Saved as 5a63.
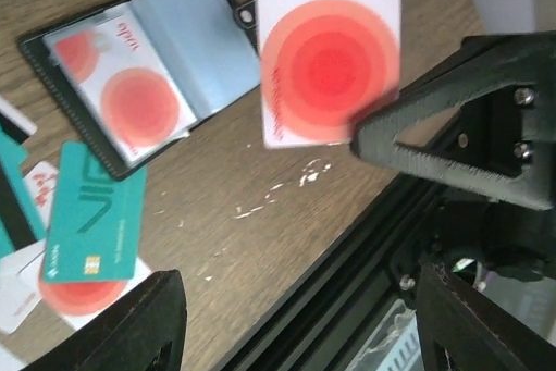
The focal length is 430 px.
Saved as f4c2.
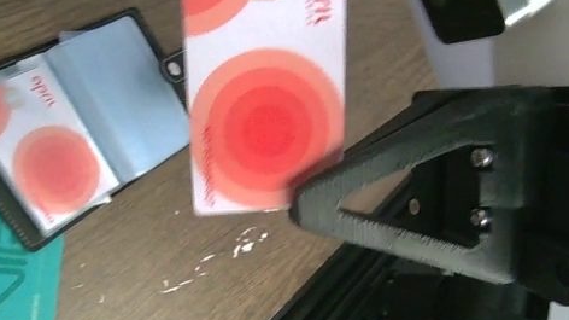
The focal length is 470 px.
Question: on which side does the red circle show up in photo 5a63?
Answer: left

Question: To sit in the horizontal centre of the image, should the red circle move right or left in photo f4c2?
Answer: right

